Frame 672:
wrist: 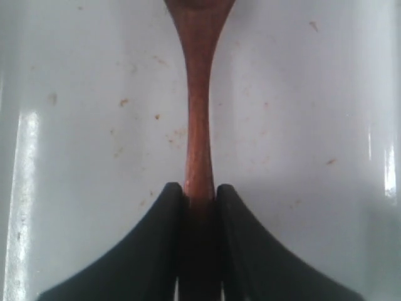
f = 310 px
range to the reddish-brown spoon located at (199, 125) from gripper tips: 4 cm
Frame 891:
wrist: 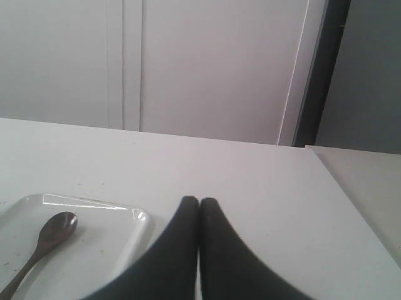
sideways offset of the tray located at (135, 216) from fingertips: 9 cm to the left
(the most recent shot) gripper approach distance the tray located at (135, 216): 29 cm
